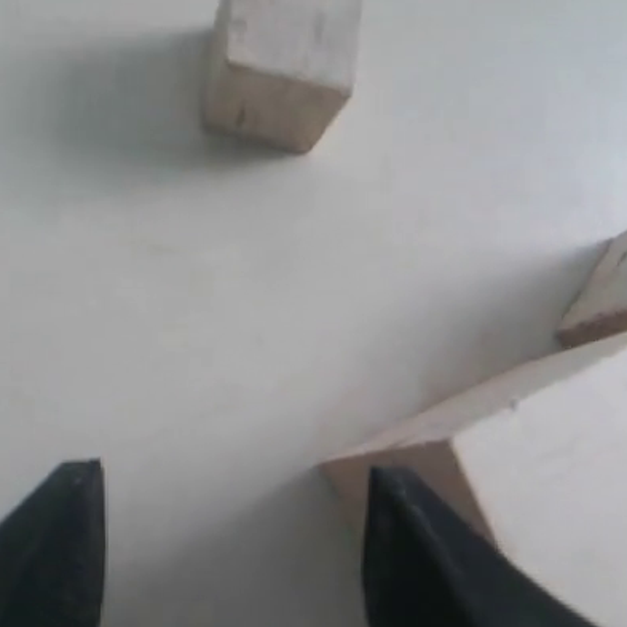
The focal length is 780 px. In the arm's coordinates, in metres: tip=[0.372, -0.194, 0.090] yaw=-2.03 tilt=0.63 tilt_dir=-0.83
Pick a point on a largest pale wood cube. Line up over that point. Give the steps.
Largest pale wood cube: at (595, 460)
Where the gripper would land: (140, 504)
Offset right in the picture ≈ 0.090 m
Offset up in the picture ≈ 0.012 m
Picture right, in the arm's axes = (cos(yaw), sin(yaw)) = (cos(-2.03), sin(-2.03)) = (-0.443, -0.896)
Picture up, in the arm's axes = (-sin(yaw), cos(yaw)) = (0.896, -0.443)
Move = offset right × picture right + offset up × picture up = 0.090 × (-0.443, -0.896) + 0.012 × (0.896, -0.443) = (-0.029, -0.086) m
Target = tip + move = (0.372, -0.194) + (-0.029, -0.086) = (0.343, -0.280) m
Distance to move = √((-0.029)² + (-0.086)²) = 0.091 m
Lined up to begin with (within 0.02 m)? 0.091 ≥ 0.02, so no
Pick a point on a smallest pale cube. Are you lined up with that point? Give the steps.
Smallest pale cube: at (287, 24)
Where the gripper would land: (140, 504)
Offset right in the picture ≈ 0.031 m
Offset up in the picture ≈ 0.135 m
Picture right, in the arm's axes = (cos(yaw), sin(yaw)) = (cos(-2.03), sin(-2.03)) = (-0.443, -0.896)
Picture up, in the arm's axes = (-sin(yaw), cos(yaw)) = (0.896, -0.443)
Move = offset right × picture right + offset up × picture up = 0.031 × (-0.443, -0.896) + 0.135 × (0.896, -0.443) = (0.107, -0.088) m
Target = tip + move = (0.372, -0.194) + (0.107, -0.088) = (0.479, -0.282) m
Distance to move = √(0.107² + (-0.088)²) = 0.139 m
Lined up (within 0.02 m)? 0.139 ≥ 0.02, so no
